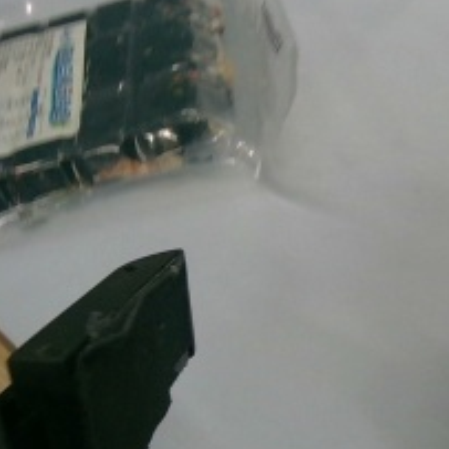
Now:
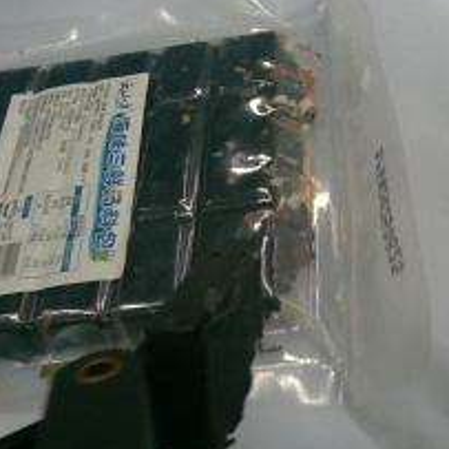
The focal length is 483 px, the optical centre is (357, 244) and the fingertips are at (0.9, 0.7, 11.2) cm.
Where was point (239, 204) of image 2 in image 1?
[168, 76]
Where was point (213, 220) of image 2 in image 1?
[148, 86]
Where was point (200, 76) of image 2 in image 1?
[127, 15]
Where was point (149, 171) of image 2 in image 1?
[93, 71]
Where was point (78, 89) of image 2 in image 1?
[27, 37]
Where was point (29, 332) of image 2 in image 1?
[3, 186]
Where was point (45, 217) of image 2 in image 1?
[9, 111]
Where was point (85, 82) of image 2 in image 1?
[33, 32]
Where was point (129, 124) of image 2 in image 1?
[73, 50]
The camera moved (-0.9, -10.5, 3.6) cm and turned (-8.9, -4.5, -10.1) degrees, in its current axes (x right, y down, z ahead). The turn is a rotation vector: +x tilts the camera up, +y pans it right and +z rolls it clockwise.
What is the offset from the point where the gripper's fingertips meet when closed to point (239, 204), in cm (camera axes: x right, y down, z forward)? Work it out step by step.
Match in image 1: (168, 76)
Lens distortion: small
Without the rotation = (168, 76) rotated by (8.9, 4.5, 10.1) degrees = (238, -37)
Parallax in y = -37 - 204 = -241 px
Pixels from centre = -37 - 244 = -281 px
Depth = (focal length × move down - pixels from centre × move ahead) / parallax = (483 × (-10.5) - (-281) × 3.6) / (-241) = (-5071.5 - (-1011.6)) / (-241) = -4059.9 / (-241) = 16.8 cm
Right of the camera = (x - centre x) × depth / focal length = (239 - 357) × 16.8 / 483 = -4.1 cm
Down from the camera = (y - centre y) × depth / focal length = (204 - 244) × 16.8 / 483 = -1.4 cm
Offset = (right, down, depth) - fingertips = (-4.1, -1.4, 16.8) - (0.9, 0.7, 11.2) = (-5.0, -2.1, 5.6) cm
Between the fingers? no
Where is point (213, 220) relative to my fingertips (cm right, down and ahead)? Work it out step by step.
Match in image 1: (148, 86)
Lens distortion: small
Without the rotation = (148, 86) rotated by (8.9, 4.5, 10.1) degrees = (217, -29)
Parallax in y = -29 - 220 = -249 px
Pixels from centre = -29 - 244 = -273 px
Depth = (focal length × move down - pixels from centre × move ahead) / parallax = (483 × (-10.5) - (-273) × 3.6) / (-249) = (-5071.5 - (-982.8)) / (-249) = -4088.7 / (-249) = 16.4 cm
Right of the camera = (x - centre x) × depth / focal length = (213 - 357) × 16.4 / 483 = -4.9 cm
Down from the camera = (y - centre y) × depth / focal length = (220 - 244) × 16.4 / 483 = -0.8 cm
Offset = (right, down, depth) - fingertips = (-4.9, -0.8, 16.4) - (0.9, 0.7, 11.2) = (-5.8, -1.5, 5.2) cm
Between the fingers? no
